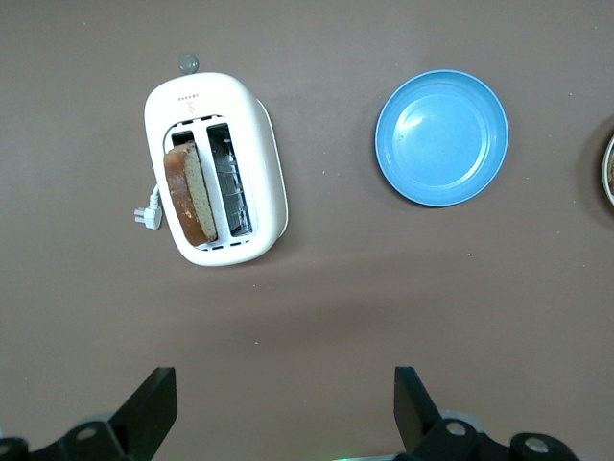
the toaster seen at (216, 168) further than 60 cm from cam No
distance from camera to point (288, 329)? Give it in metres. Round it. 0.62
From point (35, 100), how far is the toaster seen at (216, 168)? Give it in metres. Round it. 0.37
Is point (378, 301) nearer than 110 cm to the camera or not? Yes
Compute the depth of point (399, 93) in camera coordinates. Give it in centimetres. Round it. 55
